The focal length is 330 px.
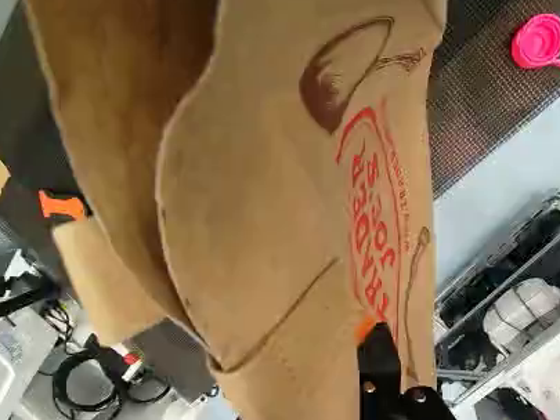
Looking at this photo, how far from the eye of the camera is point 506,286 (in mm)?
713

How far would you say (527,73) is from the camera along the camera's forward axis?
37.3 cm

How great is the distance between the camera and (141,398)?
2.907ft

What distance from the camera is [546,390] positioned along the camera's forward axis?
466 mm

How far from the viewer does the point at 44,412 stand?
2.865 feet

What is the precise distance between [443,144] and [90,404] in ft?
3.427

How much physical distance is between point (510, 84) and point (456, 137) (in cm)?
8.4

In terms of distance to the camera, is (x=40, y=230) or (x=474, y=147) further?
(x=40, y=230)

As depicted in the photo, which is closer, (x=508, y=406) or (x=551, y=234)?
(x=508, y=406)

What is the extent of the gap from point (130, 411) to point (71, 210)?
0.544m

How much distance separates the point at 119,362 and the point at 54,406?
0.595 ft

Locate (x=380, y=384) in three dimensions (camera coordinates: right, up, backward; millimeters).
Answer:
(40, -70, -120)

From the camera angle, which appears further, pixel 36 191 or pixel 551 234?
pixel 551 234

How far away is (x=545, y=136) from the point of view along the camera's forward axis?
0.894 meters

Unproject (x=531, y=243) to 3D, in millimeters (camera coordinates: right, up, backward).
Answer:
(781, -98, -901)

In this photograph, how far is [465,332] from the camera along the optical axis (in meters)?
0.733

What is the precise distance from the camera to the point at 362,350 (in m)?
0.133

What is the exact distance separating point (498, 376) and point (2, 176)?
0.972 metres

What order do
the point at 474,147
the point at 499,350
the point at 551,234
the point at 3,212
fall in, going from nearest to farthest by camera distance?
1. the point at 474,147
2. the point at 499,350
3. the point at 3,212
4. the point at 551,234

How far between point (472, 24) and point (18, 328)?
3.197 feet

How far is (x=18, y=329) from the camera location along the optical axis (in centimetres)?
76.6

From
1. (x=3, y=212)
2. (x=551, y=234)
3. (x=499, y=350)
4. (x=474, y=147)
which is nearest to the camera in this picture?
(x=474, y=147)

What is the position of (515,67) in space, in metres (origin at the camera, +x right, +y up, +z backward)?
(0.282, 0.175, -0.377)
